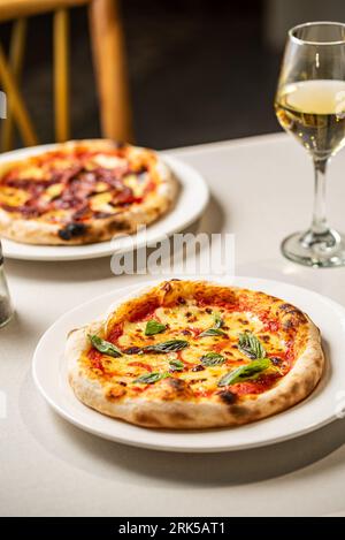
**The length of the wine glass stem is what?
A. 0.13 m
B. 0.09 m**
B

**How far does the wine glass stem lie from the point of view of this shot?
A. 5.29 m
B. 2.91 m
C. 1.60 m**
C

